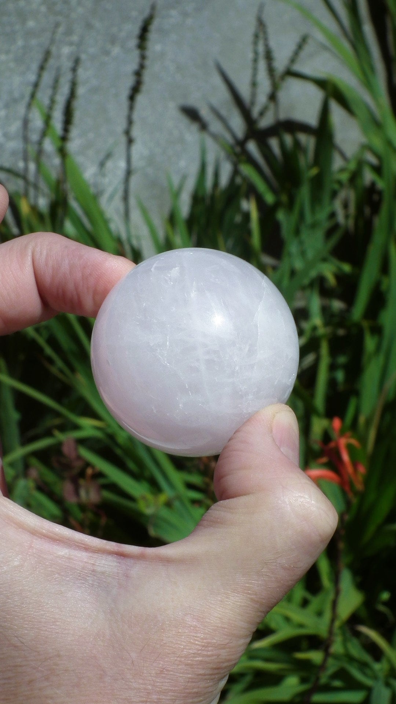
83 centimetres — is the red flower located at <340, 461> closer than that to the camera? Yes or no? Yes.
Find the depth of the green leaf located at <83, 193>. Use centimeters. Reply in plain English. The camera sees the green leaf located at <83, 193> at a depth of 59.3 centimetres.
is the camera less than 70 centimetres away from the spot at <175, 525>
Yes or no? Yes.
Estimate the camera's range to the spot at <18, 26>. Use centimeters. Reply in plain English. The camera is separated from the spot at <18, 26> by 77.1 centimetres.
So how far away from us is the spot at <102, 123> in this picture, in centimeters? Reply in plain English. The spot at <102, 123> is at a depth of 81.2 centimetres.
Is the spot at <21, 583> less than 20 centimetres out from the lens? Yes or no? No.
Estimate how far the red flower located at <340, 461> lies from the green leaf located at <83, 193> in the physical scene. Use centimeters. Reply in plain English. The real-world distance between the green leaf located at <83, 193> and the red flower located at <340, 461> is approximately 24.7 centimetres.
